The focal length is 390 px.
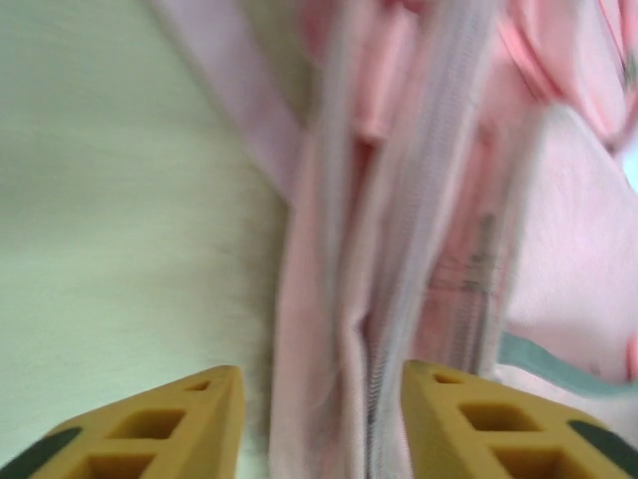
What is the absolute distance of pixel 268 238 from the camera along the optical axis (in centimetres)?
16.3

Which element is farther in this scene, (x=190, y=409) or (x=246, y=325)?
(x=246, y=325)

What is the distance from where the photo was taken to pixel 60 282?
0.12 m

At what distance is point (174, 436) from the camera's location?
0.06m

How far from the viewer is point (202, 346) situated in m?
0.15

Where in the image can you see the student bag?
(419, 200)

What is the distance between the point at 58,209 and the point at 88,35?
54mm

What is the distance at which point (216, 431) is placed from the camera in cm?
7.4

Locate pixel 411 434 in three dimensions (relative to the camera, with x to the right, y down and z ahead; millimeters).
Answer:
(21, 44, 85)

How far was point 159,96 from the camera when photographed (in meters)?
0.13

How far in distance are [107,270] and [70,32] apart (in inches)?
2.92

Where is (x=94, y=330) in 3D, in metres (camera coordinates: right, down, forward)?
(-0.074, 0.032, 0.130)

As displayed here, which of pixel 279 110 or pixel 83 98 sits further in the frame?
pixel 279 110

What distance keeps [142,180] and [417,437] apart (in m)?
0.11

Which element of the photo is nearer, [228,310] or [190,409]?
[190,409]

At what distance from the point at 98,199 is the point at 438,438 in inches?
4.66

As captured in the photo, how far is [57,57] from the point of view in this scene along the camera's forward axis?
114 mm

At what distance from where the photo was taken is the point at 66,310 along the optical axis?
0.12 m
